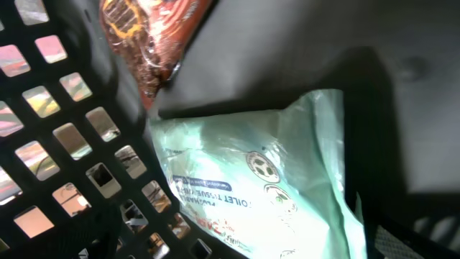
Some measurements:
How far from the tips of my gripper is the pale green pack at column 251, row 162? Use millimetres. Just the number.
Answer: 24
